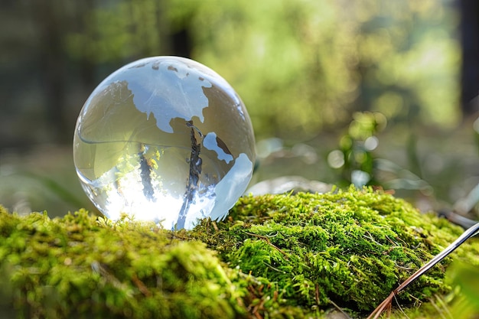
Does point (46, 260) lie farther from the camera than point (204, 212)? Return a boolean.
False

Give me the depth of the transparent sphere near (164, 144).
206 mm.

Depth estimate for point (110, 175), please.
209 mm.

